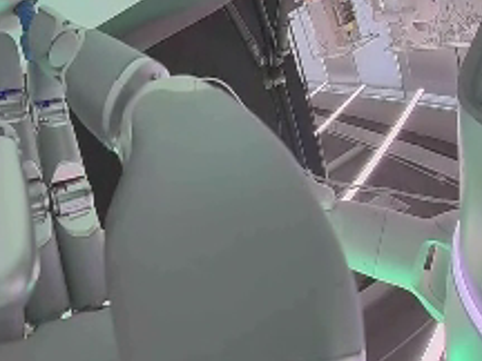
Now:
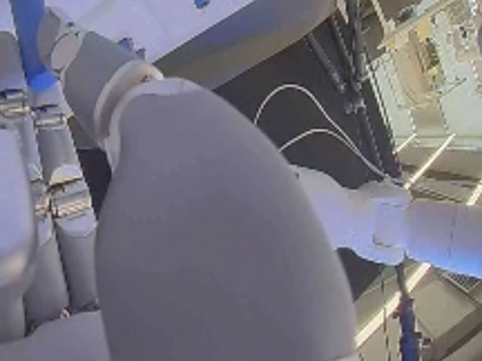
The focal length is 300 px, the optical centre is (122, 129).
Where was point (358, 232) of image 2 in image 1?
hidden
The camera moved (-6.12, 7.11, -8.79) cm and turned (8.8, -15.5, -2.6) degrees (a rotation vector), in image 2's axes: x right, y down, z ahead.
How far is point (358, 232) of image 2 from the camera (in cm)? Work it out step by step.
Same point in image 1: hidden, so can't triangulate
Estimated depth ≈ 36.7 cm
